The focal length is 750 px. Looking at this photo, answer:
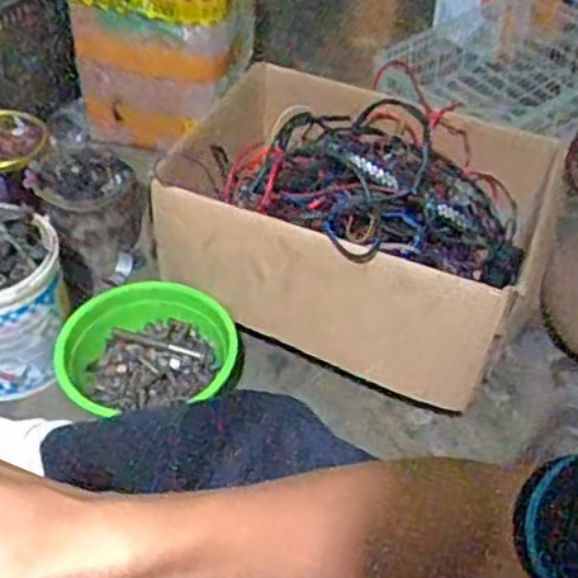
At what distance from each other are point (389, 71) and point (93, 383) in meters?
0.71

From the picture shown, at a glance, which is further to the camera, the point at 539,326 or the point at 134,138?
the point at 134,138

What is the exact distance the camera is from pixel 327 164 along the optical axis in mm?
973

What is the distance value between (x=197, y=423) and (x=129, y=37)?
2.745ft

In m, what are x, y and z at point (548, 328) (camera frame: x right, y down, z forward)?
(0.363, 0.056, 1.055)

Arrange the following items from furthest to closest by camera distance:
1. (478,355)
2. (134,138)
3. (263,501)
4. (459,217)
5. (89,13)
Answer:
(134,138), (89,13), (459,217), (478,355), (263,501)

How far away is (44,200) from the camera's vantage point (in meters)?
1.12

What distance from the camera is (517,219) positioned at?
1.05 m

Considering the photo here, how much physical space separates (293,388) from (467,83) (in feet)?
2.56

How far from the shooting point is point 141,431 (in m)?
0.66

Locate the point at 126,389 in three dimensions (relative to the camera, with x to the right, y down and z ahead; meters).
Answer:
(-0.209, 0.129, 0.966)

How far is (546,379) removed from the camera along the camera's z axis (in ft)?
3.36

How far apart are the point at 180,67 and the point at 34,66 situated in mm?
249

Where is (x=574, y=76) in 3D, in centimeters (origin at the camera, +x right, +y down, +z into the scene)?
(53.0, -39.3, 139.4)

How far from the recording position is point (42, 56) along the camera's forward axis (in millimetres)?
1288

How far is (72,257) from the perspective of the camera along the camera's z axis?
113.6 centimetres

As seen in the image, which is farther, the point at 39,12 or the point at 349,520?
the point at 39,12

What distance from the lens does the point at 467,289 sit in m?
0.86

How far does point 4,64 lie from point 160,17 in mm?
286

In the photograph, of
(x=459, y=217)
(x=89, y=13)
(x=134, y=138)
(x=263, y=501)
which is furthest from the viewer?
(x=134, y=138)

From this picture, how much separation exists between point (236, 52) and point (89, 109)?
0.29m

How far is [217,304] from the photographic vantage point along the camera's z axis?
3.302 ft

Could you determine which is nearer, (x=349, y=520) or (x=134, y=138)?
(x=349, y=520)
